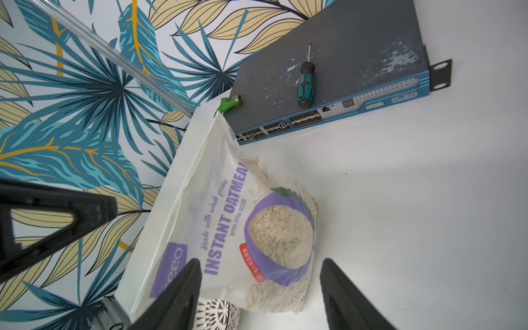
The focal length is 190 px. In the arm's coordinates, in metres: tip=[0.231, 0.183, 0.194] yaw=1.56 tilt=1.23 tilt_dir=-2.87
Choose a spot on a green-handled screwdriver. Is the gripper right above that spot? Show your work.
Green-handled screwdriver: pixel (305, 90)
Going straight down, the gripper lands at: (361, 295)
Gap right in the image ≈ 0.015 m (measured parallel to the ground, though from here the point appears left of the landing spot)
Gap up in the image ≈ 0.265 m
Image right, in the arm's axes = (cos(yaw), sin(yaw)) = (cos(1.56), sin(1.56)) = (0.011, 1.000)
Image up, in the arm's axes = (-sin(yaw), cos(yaw)) = (-1.000, 0.011)
Move = gap right × image right + gap up × image up = 0.015 × (0.011, 1.000) + 0.265 × (-1.000, 0.011) = (-0.265, 0.018) m
New position = tip + move = (0.231, 0.183) + (-0.265, 0.018) = (-0.034, 0.201) m
Distance to move = √((-0.265)² + 0.018²) = 0.266 m
Lined up (within 0.02 m)? 0.266 ≥ 0.02, so no
